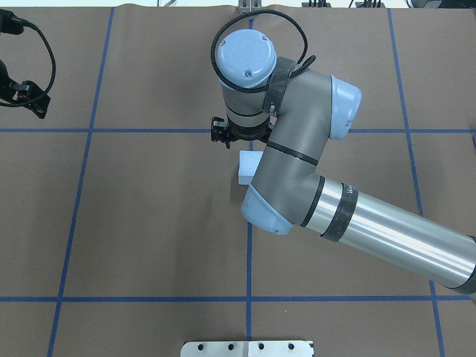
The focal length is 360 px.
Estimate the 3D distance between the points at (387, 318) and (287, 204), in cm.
45.5
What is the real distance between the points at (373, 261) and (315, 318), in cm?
17.8
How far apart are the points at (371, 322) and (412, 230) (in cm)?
37.7
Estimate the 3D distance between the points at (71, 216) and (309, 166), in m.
0.620
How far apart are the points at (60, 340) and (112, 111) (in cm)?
53.4
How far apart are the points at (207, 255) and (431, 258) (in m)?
0.480
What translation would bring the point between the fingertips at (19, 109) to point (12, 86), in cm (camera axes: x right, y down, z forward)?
5.1, -2.0, -9.1
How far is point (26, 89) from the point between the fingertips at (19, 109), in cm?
12.0
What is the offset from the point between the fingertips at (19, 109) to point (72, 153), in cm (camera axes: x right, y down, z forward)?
-0.3, 7.3, 20.0
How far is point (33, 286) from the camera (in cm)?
76.0
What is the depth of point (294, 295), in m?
0.765
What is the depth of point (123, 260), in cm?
78.3
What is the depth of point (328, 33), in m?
1.014
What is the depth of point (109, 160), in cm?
86.3
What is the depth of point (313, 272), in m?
0.781
